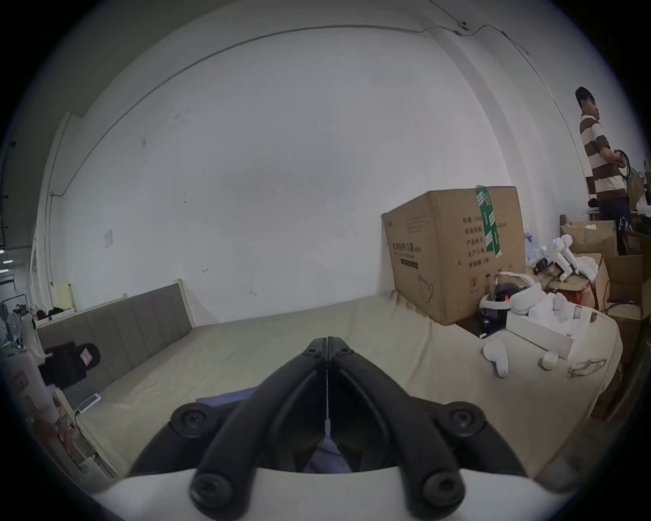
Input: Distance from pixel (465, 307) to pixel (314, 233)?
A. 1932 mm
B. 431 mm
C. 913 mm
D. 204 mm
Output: C. 913 mm
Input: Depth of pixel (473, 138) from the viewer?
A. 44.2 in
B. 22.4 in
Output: A. 44.2 in
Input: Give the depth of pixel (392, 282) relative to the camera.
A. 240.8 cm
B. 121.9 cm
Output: B. 121.9 cm
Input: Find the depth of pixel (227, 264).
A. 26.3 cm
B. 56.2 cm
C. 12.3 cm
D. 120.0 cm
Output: D. 120.0 cm
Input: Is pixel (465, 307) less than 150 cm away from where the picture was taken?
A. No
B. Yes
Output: B. Yes
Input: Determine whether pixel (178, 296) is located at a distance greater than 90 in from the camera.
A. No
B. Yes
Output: A. No
